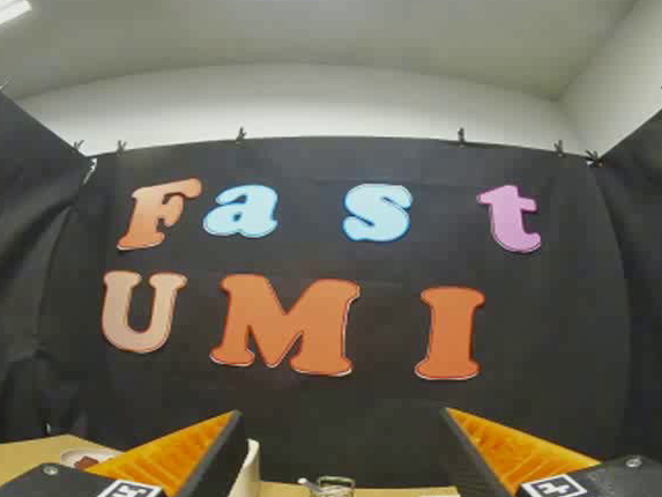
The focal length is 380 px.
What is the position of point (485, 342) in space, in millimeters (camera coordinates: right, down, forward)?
(399, 269, 884)

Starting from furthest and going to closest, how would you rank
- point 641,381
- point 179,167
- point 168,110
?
point 168,110
point 179,167
point 641,381

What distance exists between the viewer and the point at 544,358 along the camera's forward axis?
0.852 metres

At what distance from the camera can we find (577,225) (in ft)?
3.226

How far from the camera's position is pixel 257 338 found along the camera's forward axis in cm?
93.2

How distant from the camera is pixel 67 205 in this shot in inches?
44.01

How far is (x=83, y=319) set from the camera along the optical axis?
3.250ft

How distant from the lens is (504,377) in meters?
0.845

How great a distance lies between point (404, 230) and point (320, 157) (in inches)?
14.59

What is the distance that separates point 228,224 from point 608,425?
131.7 cm

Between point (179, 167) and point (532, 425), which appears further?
point (179, 167)

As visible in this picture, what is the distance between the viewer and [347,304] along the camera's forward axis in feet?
3.109

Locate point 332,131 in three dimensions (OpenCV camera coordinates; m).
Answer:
(0.005, -0.617, 1.655)

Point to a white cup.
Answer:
(243, 479)

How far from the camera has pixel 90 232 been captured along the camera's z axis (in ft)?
3.598

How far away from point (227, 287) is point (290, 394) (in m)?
0.368

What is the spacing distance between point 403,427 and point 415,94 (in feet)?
5.971

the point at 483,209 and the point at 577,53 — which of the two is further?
the point at 577,53
